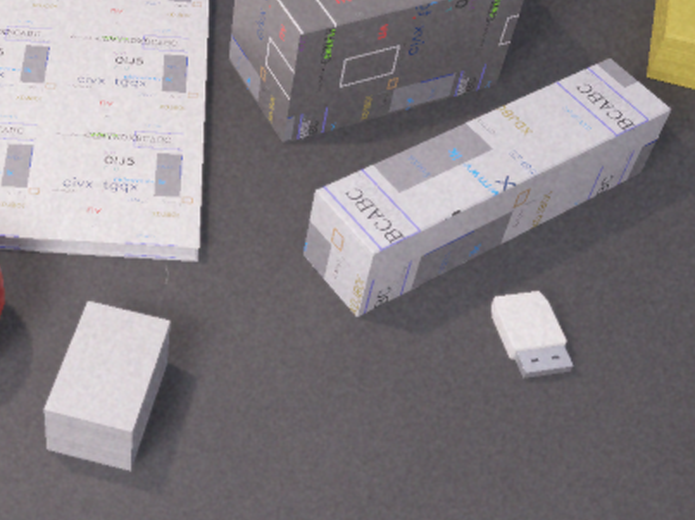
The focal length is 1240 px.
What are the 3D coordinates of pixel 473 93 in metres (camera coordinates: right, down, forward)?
(0.065, -0.087, 0.660)

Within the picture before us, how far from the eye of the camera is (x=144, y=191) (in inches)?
22.44

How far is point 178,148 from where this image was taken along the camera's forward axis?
59.1 cm

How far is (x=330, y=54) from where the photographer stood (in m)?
0.58

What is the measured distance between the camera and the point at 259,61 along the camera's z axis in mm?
613

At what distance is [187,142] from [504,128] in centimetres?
14.9

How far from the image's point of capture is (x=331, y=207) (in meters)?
0.53

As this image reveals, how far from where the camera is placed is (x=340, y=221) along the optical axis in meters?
0.53

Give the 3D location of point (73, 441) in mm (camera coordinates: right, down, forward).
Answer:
(-107, 71, 479)

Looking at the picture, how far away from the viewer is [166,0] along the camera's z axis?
0.66 metres

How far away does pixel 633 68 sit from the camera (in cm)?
69.1

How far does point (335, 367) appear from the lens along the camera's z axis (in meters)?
0.54

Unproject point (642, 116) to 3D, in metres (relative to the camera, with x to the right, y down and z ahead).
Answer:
(0.137, -0.067, 0.598)
